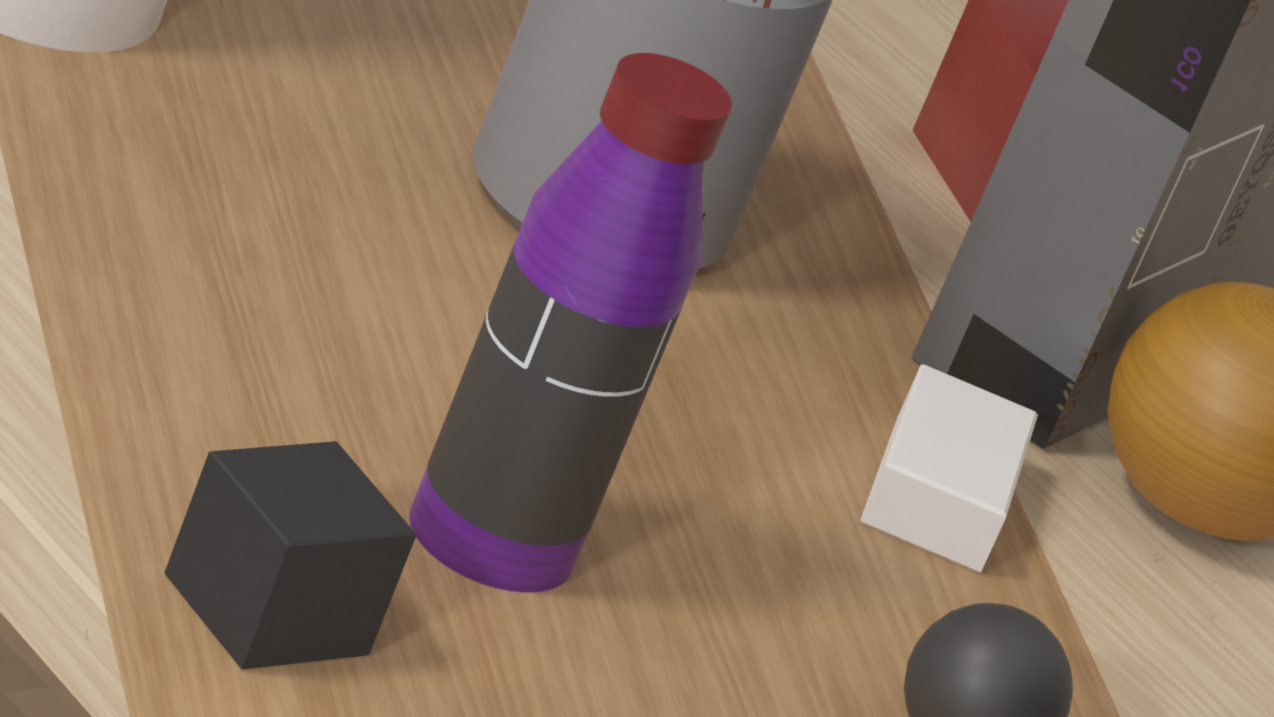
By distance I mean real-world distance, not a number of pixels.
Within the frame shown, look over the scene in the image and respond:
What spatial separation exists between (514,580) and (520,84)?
0.659 ft

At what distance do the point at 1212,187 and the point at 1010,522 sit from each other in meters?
0.11

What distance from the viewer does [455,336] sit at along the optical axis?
1.48 metres

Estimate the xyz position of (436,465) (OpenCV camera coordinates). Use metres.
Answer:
(-0.051, 0.027, 1.377)

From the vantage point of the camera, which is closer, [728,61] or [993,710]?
[993,710]

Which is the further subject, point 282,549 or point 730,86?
point 730,86

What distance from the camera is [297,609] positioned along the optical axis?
1305 millimetres

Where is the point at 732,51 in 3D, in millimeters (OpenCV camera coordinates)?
(26, -85, 1497)

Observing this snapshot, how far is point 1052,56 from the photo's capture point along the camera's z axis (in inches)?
59.20

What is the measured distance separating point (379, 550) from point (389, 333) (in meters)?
0.17

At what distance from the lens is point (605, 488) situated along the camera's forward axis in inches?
54.26

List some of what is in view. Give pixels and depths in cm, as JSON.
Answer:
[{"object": "cube", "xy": [289, 554], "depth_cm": 129.0}]

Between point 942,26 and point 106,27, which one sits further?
point 942,26

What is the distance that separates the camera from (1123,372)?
1515 mm

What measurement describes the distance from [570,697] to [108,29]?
293 mm

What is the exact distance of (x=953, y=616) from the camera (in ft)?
4.50

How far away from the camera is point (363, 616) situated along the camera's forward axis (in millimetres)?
1320

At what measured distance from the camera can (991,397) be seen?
150.8cm
